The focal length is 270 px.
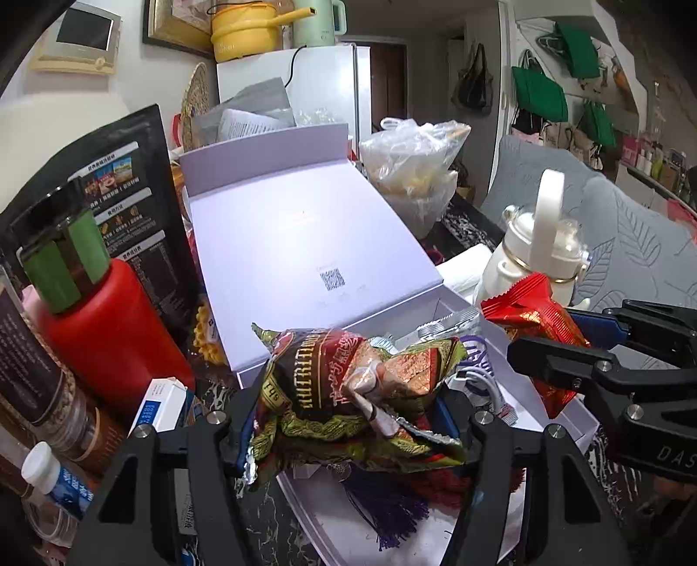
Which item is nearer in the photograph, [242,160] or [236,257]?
[236,257]

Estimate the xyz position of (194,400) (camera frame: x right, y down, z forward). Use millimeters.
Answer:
(-119, 83, 172)

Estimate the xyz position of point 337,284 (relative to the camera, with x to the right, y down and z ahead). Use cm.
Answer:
(-0.9, -0.9, 24.4)

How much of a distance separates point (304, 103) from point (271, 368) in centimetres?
90.1

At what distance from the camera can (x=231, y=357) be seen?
7.74 inches

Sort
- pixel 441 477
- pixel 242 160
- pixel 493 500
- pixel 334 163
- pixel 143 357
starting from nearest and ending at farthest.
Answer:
pixel 493 500
pixel 441 477
pixel 143 357
pixel 242 160
pixel 334 163

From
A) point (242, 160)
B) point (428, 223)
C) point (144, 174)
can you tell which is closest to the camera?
point (144, 174)

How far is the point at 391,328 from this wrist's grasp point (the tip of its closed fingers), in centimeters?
14.1

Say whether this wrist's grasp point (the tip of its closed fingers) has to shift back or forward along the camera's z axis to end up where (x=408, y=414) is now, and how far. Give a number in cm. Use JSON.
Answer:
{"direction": "back", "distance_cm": 5.1}

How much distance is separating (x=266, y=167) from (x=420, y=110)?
11.031 feet

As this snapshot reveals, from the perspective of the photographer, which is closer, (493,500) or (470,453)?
(493,500)

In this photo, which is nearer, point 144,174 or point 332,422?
point 332,422

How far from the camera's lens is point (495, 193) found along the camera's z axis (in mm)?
759

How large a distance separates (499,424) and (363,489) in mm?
138

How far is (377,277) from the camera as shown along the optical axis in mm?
256

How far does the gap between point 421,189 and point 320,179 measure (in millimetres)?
161

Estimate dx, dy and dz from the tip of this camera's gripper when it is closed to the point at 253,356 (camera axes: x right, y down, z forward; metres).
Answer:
(-0.074, 0.015, 0.070)

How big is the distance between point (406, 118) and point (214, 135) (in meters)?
3.558

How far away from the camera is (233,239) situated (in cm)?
24.9

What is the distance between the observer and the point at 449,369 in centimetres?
9.1

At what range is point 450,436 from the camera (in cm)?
6.9

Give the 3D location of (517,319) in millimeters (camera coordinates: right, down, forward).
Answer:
(77, 11, 102)

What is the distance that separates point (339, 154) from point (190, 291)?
0.264 m

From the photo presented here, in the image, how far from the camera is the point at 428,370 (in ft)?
0.284

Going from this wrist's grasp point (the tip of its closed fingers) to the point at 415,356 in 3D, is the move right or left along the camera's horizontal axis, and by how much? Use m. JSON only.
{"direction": "right", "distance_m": 0.024}

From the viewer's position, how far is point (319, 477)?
0.175 meters

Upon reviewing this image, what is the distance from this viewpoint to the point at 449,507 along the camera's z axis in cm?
14.7
